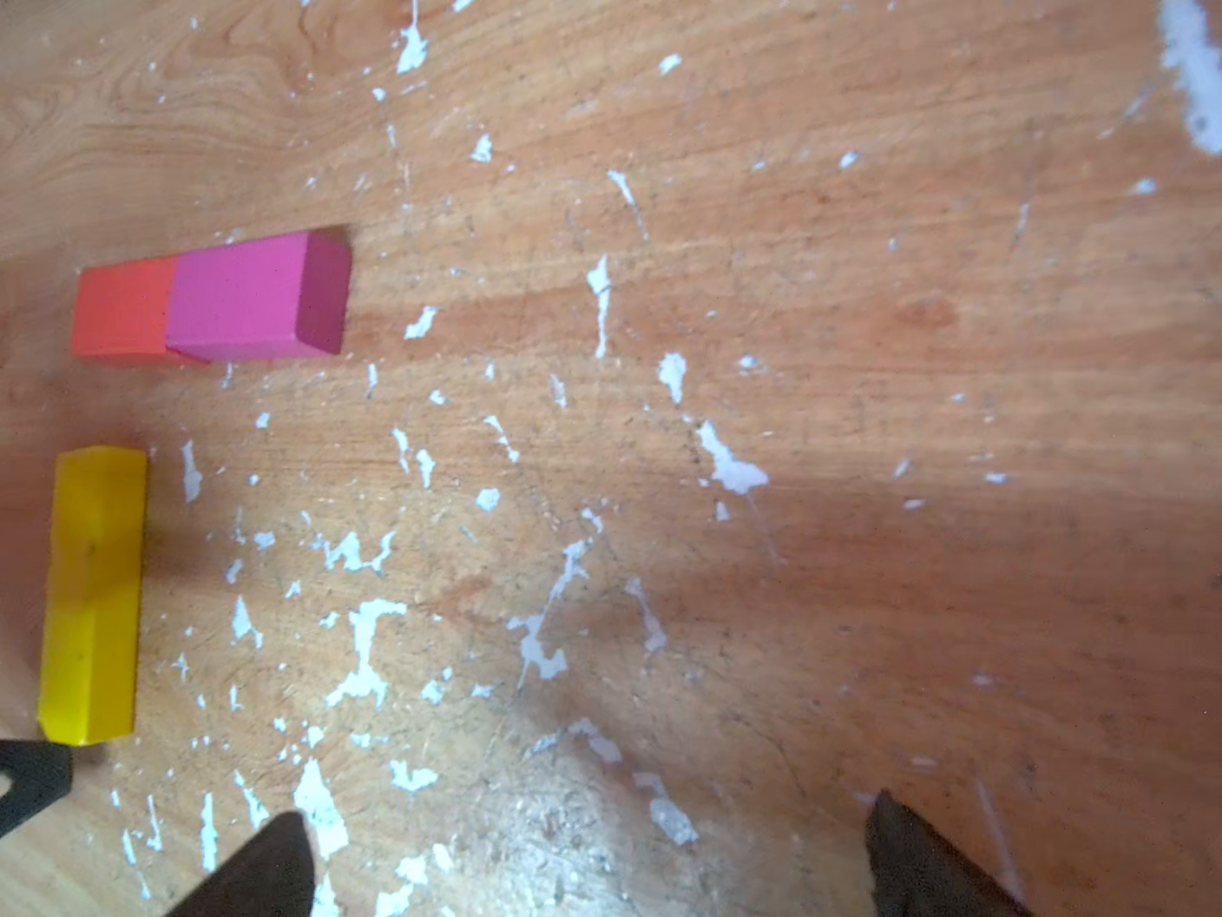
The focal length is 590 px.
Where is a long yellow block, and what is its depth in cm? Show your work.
Pixel: (91, 620)
Edges: (46, 593), (140, 598)
Span in pixels = sqrt((140 - 46)^2 + (598 - 593)^2) = 94 px
True span ≈ 3.0 cm
Depth = focal length * true span / span in pixels = 590 * 3.0 / 94 = 18.8 cm
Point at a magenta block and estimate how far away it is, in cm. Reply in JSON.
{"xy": [259, 298], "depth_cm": 16.6}
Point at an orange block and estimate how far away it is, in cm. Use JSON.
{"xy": [120, 319], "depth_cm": 19.7}
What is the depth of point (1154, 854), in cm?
8.6
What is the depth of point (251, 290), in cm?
16.8
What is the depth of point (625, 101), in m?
0.138
